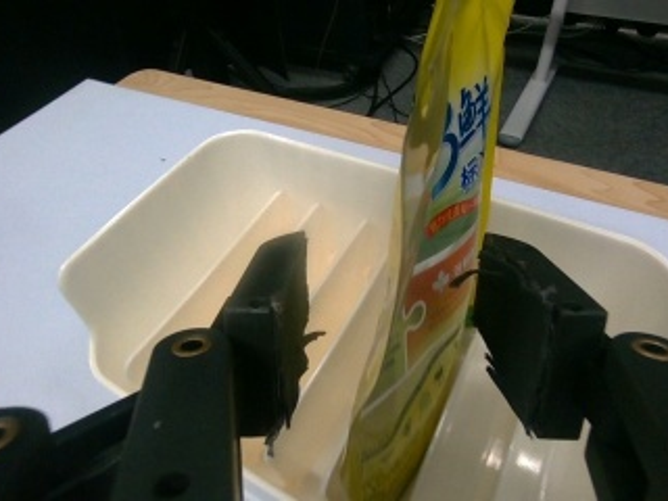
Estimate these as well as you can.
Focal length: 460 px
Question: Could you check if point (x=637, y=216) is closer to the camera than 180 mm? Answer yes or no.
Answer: no

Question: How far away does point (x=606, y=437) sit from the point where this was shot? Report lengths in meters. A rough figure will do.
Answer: roughly 0.07 m

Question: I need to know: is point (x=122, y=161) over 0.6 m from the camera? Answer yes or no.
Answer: no

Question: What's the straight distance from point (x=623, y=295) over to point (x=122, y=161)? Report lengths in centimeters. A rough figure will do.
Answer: roughly 39 cm

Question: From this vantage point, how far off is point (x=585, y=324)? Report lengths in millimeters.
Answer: roughly 70 mm

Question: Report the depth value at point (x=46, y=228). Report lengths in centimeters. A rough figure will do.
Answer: roughly 36 cm

